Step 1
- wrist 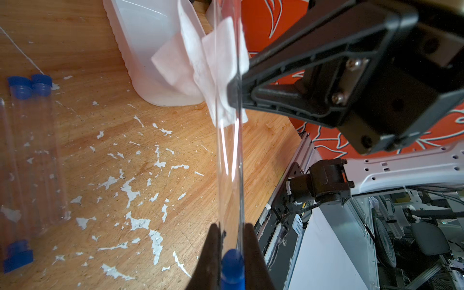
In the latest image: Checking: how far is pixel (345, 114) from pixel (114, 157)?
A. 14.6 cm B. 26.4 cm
B
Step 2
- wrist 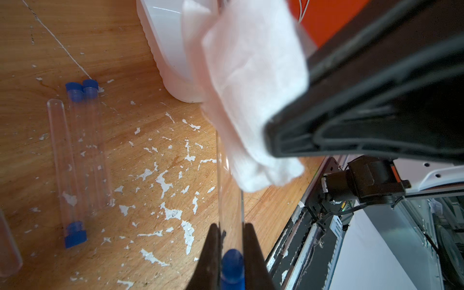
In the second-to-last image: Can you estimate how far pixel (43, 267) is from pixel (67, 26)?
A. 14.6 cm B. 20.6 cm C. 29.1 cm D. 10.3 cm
C
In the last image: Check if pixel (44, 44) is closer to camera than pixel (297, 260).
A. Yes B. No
A
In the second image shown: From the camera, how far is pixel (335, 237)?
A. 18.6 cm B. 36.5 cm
B
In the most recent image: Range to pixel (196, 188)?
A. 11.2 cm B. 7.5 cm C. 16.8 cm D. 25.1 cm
D
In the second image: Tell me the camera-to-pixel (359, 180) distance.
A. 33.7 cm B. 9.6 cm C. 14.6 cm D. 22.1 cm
A
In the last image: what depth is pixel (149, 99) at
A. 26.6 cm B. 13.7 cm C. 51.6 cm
A
